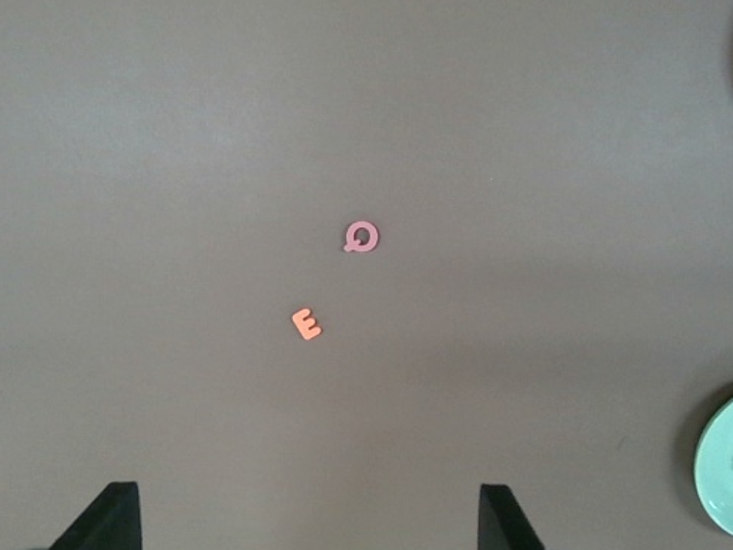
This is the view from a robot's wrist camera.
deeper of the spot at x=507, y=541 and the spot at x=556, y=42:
spot at x=556, y=42
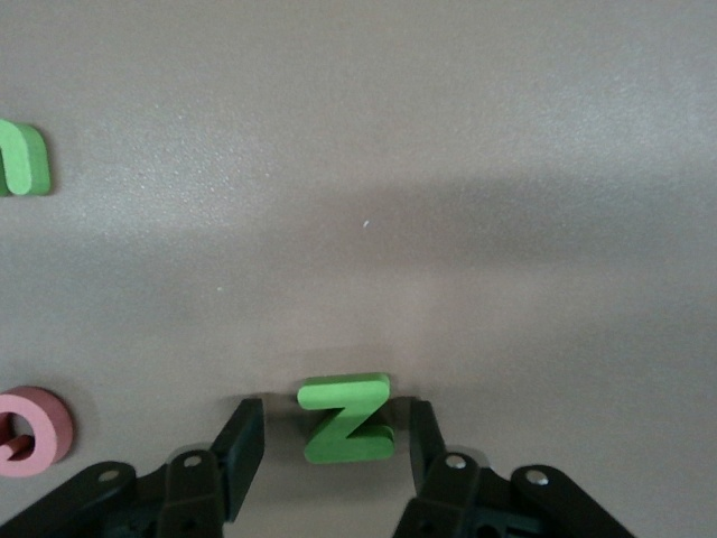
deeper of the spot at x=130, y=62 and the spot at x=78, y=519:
spot at x=130, y=62
